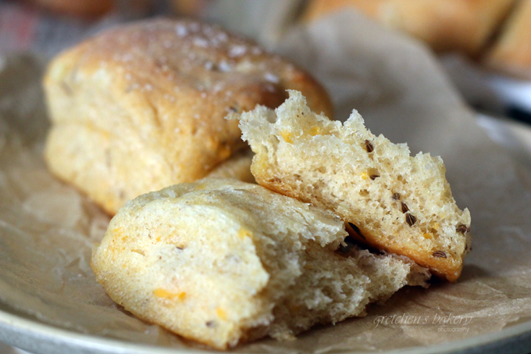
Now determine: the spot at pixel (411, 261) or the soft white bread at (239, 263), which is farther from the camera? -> The spot at pixel (411, 261)
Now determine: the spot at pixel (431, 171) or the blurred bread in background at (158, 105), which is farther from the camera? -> The blurred bread in background at (158, 105)
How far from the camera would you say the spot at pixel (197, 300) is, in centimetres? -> 16.2 cm
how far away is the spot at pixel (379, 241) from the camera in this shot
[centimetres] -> 18.4 cm
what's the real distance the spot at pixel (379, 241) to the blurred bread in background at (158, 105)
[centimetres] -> 8.1 cm
